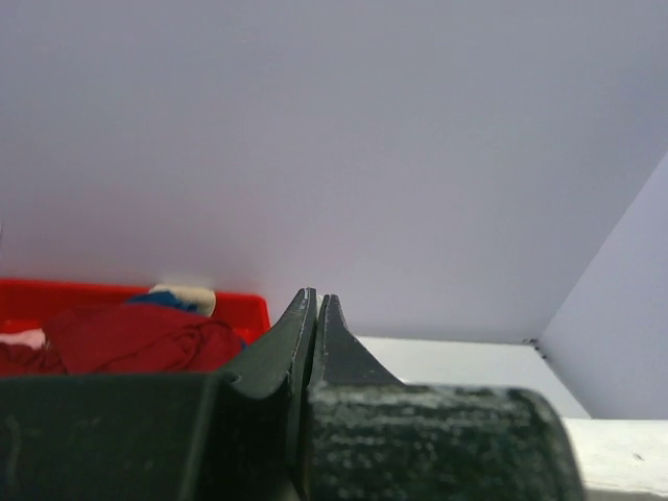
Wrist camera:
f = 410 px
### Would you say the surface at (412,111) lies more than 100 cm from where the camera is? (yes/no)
No.

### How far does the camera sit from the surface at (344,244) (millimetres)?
Depth: 761 mm.

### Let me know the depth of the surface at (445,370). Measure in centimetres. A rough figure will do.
Estimated at 86 cm.

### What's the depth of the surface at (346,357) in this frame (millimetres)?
Depth: 87 mm.

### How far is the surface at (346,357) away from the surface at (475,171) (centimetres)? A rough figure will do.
72 cm

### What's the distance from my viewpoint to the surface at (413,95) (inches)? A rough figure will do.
That's 25 in.

